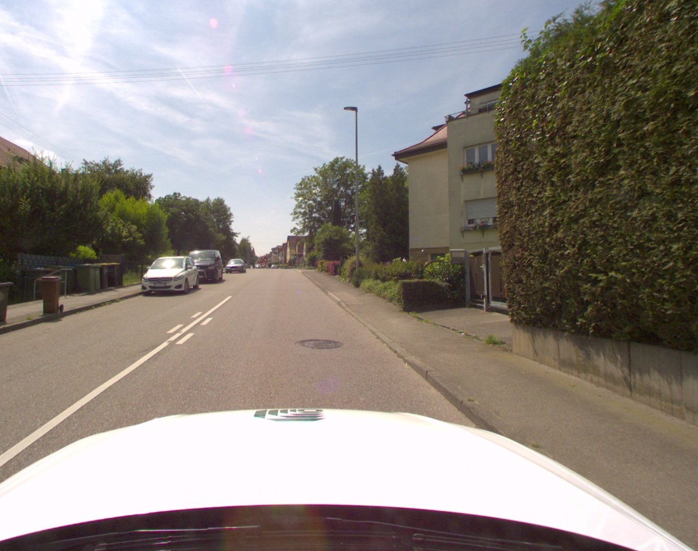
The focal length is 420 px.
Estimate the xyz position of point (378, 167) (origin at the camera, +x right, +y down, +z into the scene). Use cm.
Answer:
(285, -1148, 4565)

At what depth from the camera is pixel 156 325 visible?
8.54m

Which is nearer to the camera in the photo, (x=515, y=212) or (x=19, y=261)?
(x=515, y=212)

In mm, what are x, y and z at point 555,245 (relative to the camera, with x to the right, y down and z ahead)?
(2189, -335, 5001)

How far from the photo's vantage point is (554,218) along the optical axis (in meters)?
4.97

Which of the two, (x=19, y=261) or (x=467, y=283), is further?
(x=19, y=261)

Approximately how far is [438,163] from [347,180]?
1447 inches

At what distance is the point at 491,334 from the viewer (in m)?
7.36

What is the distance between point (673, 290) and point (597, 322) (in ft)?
3.38

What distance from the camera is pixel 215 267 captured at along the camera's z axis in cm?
2351

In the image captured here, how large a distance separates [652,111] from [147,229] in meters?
35.3

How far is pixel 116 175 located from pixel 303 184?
29725 mm

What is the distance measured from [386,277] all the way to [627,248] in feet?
37.9

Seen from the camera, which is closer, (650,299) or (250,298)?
(650,299)

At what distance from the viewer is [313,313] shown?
10768 mm

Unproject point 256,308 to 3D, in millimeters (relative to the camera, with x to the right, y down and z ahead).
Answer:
(-2653, 912, 11590)

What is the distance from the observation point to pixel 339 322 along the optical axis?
9404 mm

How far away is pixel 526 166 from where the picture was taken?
5394 mm

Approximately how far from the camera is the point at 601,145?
4165 millimetres

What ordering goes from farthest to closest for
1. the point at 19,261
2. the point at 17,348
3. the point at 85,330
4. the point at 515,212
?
the point at 19,261, the point at 85,330, the point at 17,348, the point at 515,212

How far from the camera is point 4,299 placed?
8576 millimetres

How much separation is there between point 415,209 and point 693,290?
24.8 m

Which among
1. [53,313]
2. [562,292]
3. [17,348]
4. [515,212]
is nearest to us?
[562,292]
